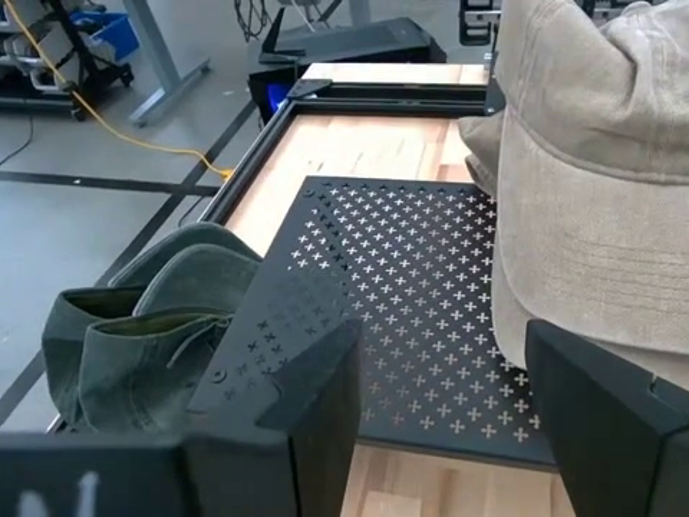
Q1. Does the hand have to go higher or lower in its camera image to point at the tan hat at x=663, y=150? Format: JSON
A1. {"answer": "up"}

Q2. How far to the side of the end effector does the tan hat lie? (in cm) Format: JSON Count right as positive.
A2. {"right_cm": 10.1}

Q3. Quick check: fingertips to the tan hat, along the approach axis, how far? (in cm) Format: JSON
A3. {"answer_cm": 10.8}

